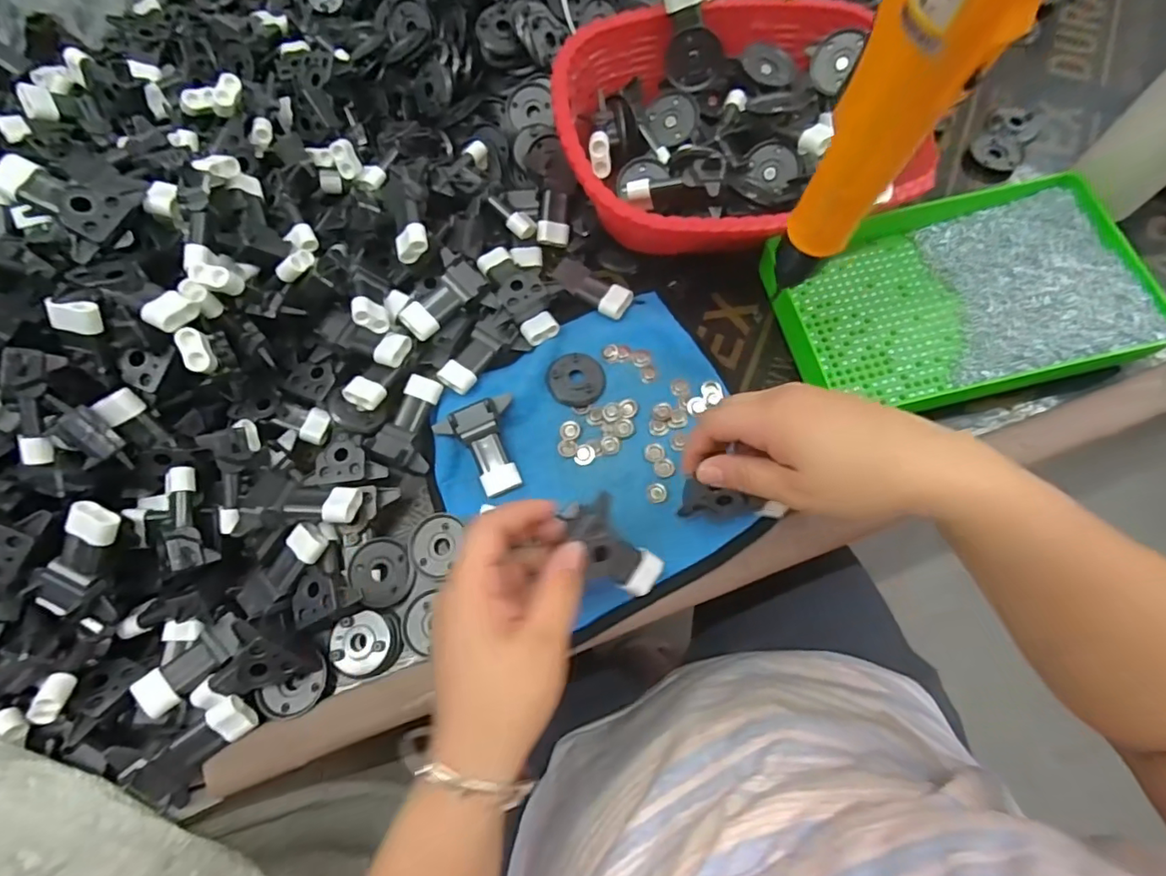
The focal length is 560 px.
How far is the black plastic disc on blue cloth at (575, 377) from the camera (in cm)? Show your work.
Edges: (546, 380), (605, 380)
True size ≈ 4.3 cm
Size in pixels = 605 − 546 = 59 px
Distance from the camera = focal length × true size / size in pixels = 560 × 4.3 / 59 = 40.8 cm
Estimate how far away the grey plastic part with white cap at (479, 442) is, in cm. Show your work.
Edges: (468, 405), (506, 493)
True size ≈ 6.6 cm
Size in pixels = √((506 − 468)² + (493 − 405)²) = 96 px
Distance from the camera = focal length × true size / size in pixels = 560 × 6.6 / 96 = 38.5 cm
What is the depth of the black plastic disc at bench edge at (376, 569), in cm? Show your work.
Edges: (380, 537), (380, 610)
True size ≈ 4.7 cm
Size in pixels = 610 − 537 = 73 px
Distance from the camera = focal length × true size / size in pixels = 560 × 4.7 / 73 = 36.1 cm
